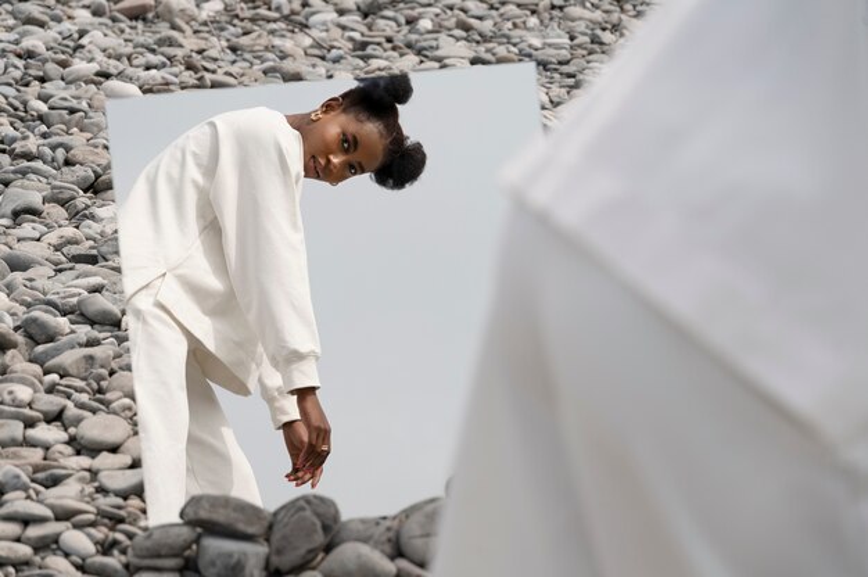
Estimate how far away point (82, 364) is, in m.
4.630
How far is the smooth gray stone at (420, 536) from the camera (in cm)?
413.1
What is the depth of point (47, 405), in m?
4.546
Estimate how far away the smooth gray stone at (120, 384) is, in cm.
457.8
